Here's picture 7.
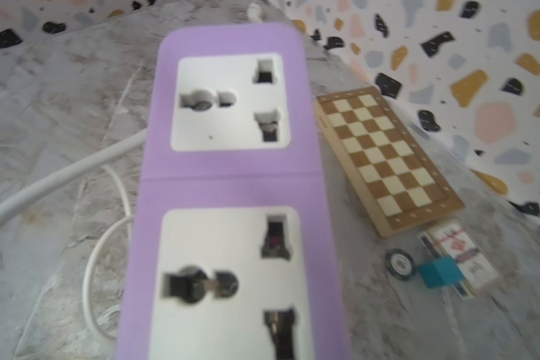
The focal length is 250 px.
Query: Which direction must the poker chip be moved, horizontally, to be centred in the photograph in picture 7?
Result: Left
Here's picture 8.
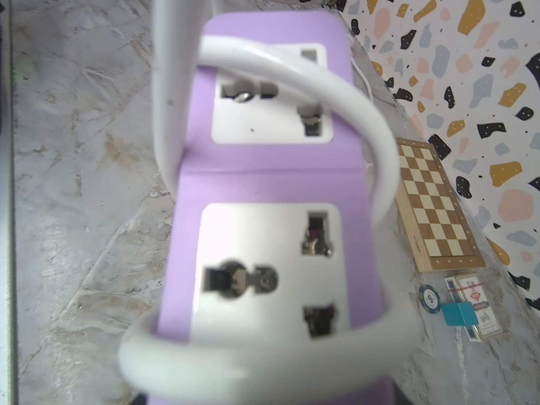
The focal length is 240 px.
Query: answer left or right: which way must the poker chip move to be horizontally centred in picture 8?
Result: Left
